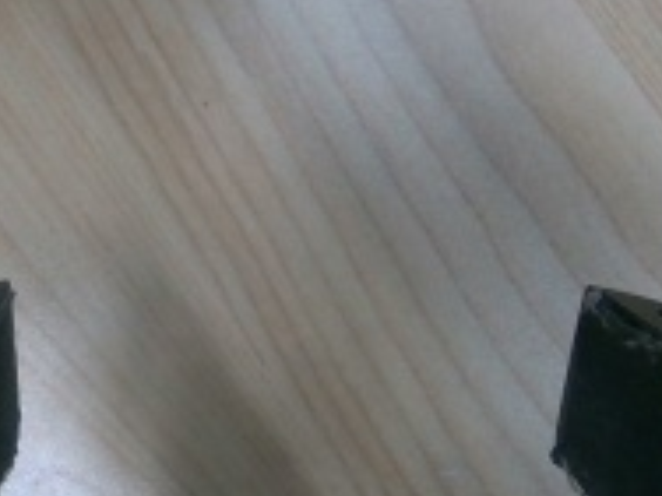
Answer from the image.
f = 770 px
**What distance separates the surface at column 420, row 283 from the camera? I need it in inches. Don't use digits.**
six inches

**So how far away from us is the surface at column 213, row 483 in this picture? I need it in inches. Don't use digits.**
five inches

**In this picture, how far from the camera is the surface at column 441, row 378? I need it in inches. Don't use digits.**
six inches

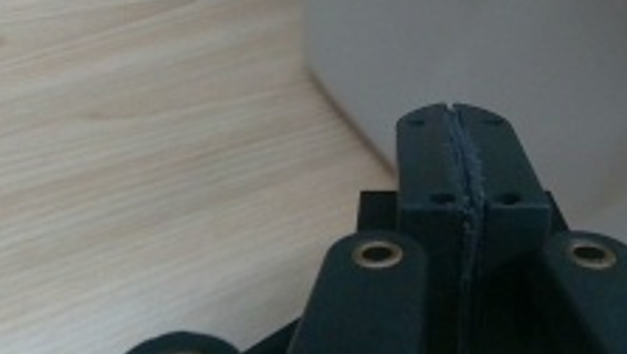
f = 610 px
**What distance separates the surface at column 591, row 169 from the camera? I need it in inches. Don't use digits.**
five inches

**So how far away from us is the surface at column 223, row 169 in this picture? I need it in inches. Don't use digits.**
eight inches

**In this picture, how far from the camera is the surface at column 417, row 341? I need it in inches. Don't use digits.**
two inches

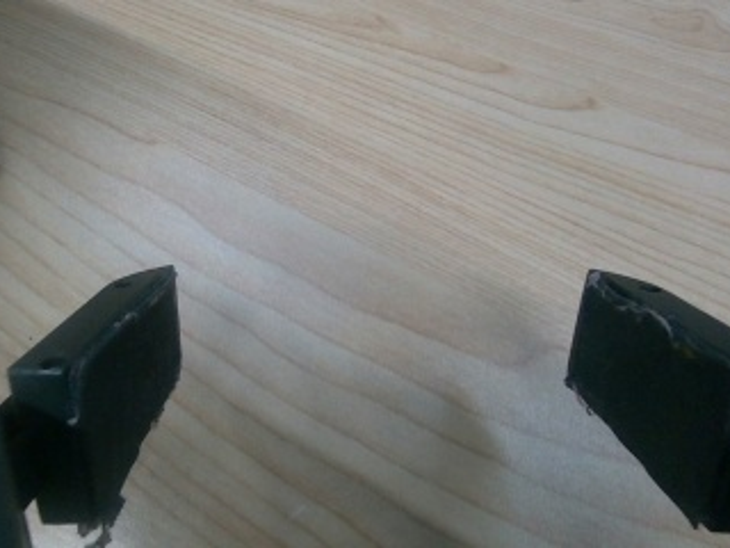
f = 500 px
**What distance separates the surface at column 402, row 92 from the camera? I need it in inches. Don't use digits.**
seven inches

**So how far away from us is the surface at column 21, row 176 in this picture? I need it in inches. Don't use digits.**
six inches

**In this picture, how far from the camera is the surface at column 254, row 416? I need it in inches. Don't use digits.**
five inches

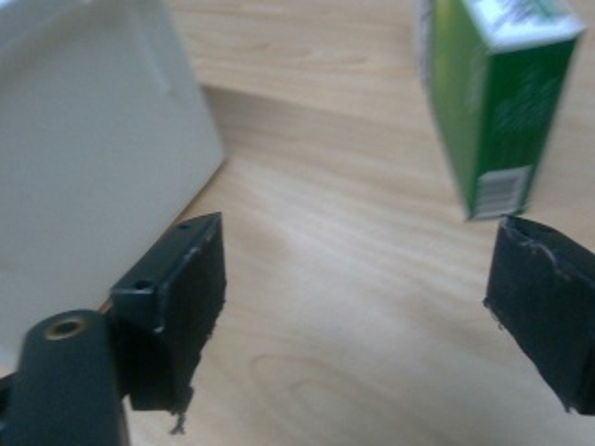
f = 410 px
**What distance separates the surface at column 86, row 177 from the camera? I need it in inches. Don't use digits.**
seven inches

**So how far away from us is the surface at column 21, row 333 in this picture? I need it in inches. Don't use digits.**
seven inches

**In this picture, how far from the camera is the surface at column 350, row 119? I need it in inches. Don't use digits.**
ten inches

